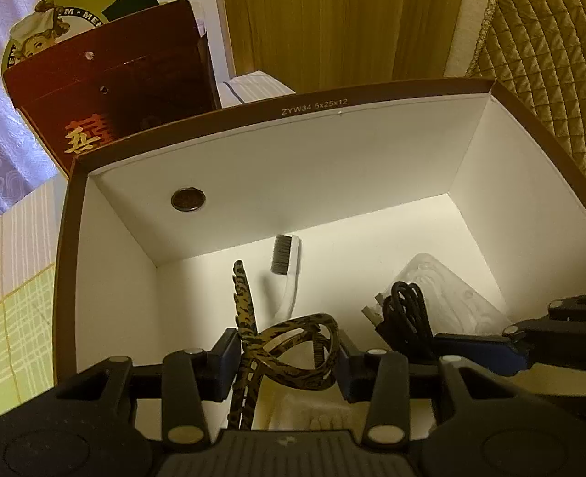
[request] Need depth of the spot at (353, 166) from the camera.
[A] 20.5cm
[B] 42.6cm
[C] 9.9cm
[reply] A
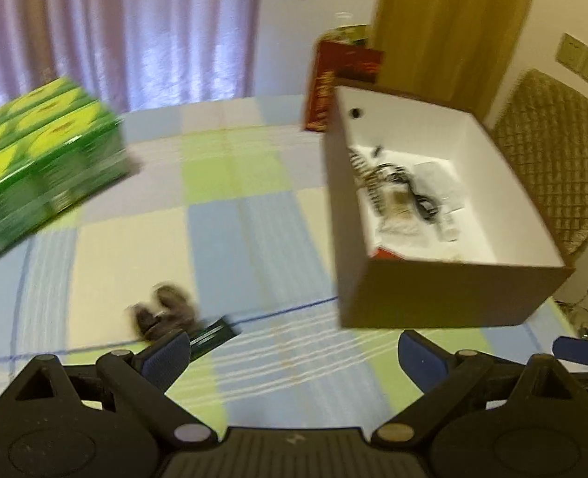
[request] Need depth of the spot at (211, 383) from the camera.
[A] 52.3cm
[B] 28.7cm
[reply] B
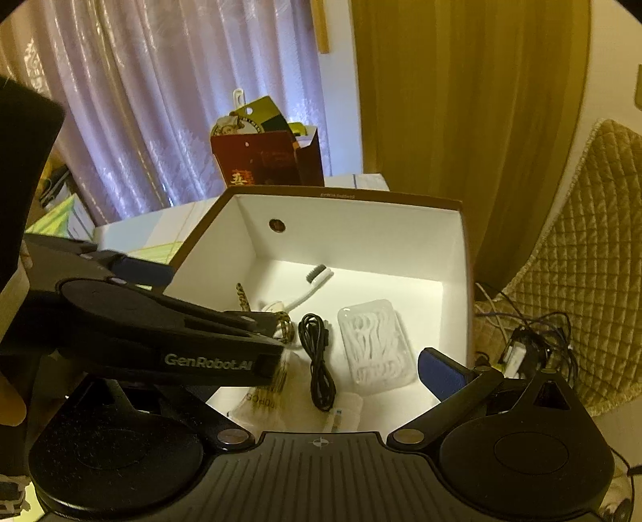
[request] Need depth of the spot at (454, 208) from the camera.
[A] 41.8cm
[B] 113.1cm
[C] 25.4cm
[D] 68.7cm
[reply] C
